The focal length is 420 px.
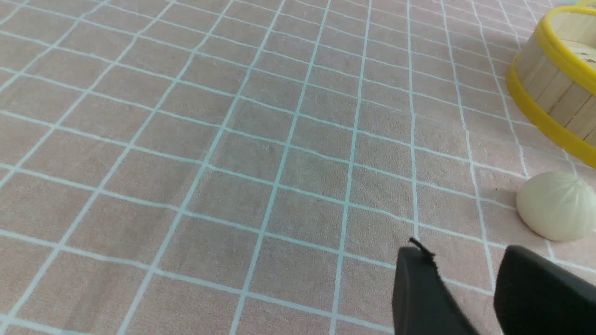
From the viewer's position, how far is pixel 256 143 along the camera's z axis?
0.968 feet

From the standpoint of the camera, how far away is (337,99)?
359 millimetres

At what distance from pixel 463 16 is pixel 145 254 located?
0.527m

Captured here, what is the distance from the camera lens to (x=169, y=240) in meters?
0.226

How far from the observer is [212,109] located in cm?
30.9

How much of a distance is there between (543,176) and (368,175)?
12.1 cm

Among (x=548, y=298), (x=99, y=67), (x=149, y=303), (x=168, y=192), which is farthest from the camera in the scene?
(x=99, y=67)

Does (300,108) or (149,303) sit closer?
(149,303)

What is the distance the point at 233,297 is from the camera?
0.697 ft

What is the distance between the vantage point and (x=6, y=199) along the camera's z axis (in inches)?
8.66

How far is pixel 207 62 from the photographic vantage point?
34.9cm

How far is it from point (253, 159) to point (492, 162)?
20.1cm

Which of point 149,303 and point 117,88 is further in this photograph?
point 117,88

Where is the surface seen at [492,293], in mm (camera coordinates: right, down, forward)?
(52, 33, 115)

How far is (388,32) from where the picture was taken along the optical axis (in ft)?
1.562

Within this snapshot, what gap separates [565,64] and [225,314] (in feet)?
1.115

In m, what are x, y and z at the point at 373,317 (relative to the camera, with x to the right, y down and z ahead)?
(0.038, 0.077, 0.224)

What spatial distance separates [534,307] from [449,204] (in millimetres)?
210

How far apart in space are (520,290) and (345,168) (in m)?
0.201

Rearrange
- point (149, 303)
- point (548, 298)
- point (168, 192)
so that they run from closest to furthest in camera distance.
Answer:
point (548, 298) < point (149, 303) < point (168, 192)

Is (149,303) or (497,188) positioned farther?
(497,188)

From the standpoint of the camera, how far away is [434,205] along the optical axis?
0.296 metres

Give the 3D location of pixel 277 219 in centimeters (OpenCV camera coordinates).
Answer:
(-1.4, 2.8, 25.3)
